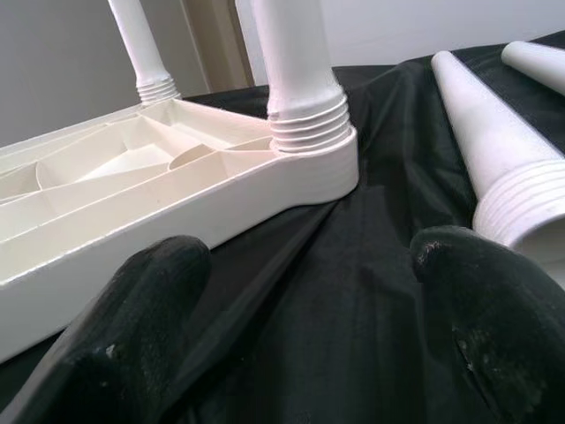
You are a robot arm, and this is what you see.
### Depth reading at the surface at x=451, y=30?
The z-distance from the camera to the surface at x=451, y=30 is 44.5 centimetres.

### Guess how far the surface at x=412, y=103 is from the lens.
The estimated depth of the surface at x=412, y=103 from the camera is 30.5 centimetres.

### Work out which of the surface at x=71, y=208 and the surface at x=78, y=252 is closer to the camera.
Of the surface at x=71, y=208 and the surface at x=78, y=252, the shallower in depth is the surface at x=78, y=252.

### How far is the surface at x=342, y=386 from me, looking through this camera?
The estimated depth of the surface at x=342, y=386 from the camera is 11.0 centimetres.

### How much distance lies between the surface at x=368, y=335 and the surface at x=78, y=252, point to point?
The distance from the surface at x=368, y=335 to the surface at x=78, y=252 is 12.2 centimetres.

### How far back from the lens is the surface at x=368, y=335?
The depth at the surface at x=368, y=335 is 12.3 centimetres.

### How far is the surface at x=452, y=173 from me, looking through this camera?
The camera sees the surface at x=452, y=173 at a depth of 20.4 centimetres.

